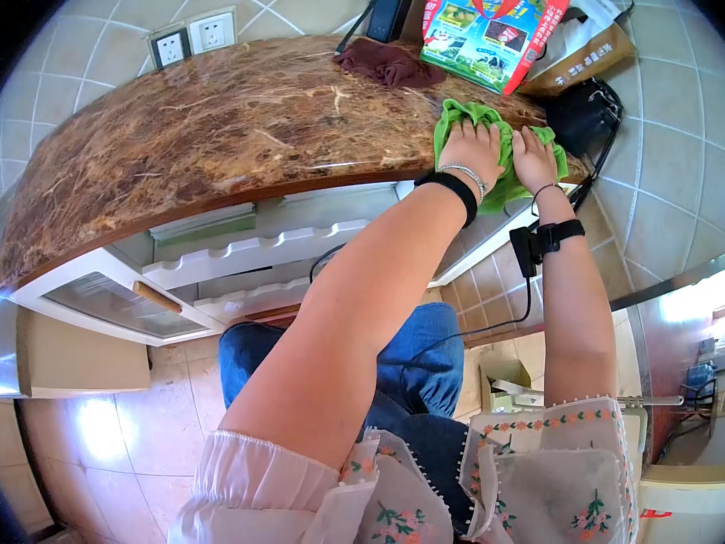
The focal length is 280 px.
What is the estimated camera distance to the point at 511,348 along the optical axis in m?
1.209

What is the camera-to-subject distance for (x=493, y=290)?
0.897 metres

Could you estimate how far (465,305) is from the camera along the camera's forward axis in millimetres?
1075

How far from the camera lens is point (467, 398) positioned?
41.80 inches

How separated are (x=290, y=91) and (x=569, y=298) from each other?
44.0 centimetres

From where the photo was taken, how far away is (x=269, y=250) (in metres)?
0.443

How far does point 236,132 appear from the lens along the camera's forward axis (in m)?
0.289

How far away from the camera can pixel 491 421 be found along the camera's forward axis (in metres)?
0.244

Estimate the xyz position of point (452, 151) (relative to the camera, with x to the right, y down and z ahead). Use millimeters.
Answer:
(104, -146, 299)

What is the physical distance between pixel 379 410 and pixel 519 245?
1.139ft

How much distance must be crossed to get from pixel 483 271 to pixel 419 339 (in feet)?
1.527

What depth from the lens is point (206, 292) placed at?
658 mm

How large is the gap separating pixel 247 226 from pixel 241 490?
17.90 inches

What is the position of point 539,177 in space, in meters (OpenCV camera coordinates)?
(0.235, -0.133, 0.306)

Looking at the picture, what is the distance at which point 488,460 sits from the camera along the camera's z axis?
0.620 ft

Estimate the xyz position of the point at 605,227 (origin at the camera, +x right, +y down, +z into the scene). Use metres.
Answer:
(0.530, -0.111, 0.434)

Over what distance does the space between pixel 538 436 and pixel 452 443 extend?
95 millimetres

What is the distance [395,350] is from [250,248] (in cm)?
37.1
